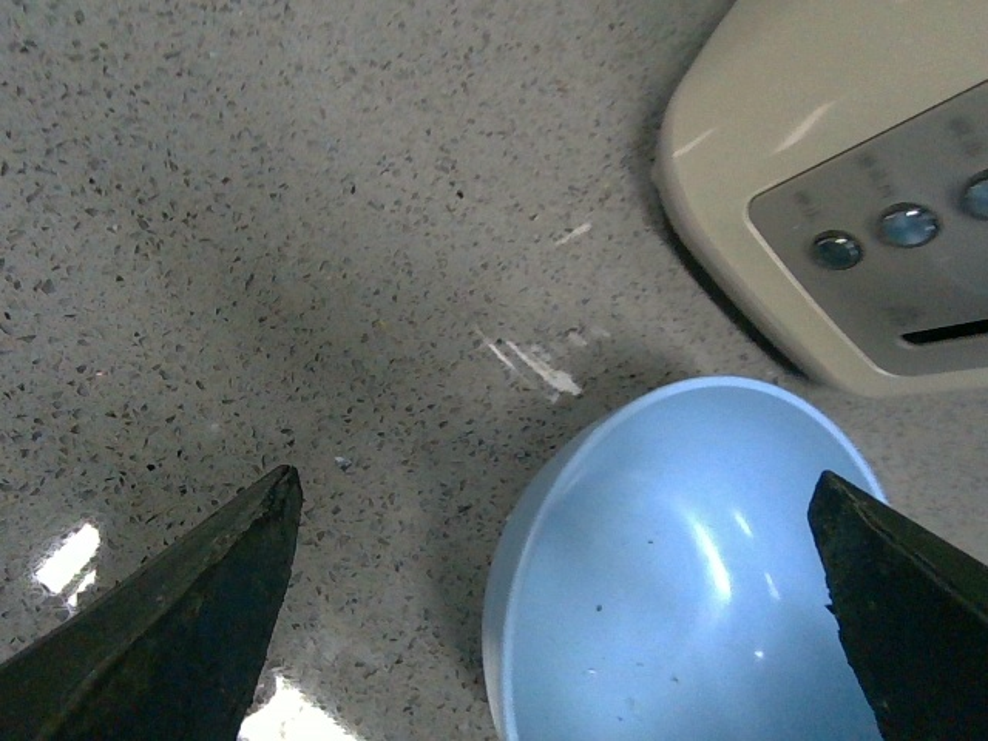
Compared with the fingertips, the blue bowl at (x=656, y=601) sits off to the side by 4.5 cm to the right.
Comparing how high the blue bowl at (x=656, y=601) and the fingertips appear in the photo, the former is lower.
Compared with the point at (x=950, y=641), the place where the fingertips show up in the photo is higher.
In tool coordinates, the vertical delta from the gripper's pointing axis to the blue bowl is 10.0 cm down.
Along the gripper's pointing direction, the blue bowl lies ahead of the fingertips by 6.2 cm.
